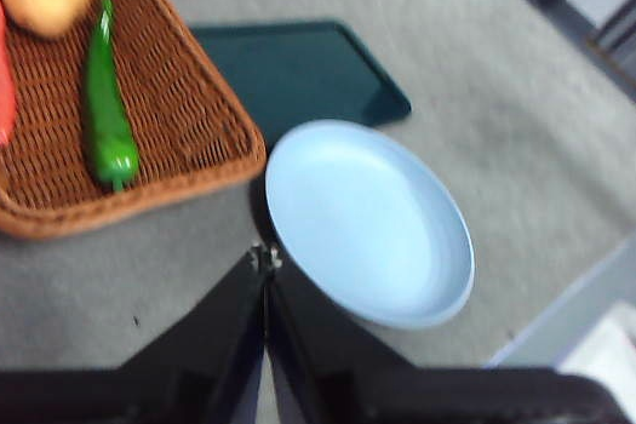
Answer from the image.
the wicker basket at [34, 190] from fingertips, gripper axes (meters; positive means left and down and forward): (0.15, 0.08, 0.22)
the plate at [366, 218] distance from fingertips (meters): 0.37
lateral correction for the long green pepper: left
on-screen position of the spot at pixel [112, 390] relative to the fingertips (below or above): below
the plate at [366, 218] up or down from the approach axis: down
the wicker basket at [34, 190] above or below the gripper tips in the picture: above
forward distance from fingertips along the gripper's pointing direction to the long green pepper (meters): 0.23
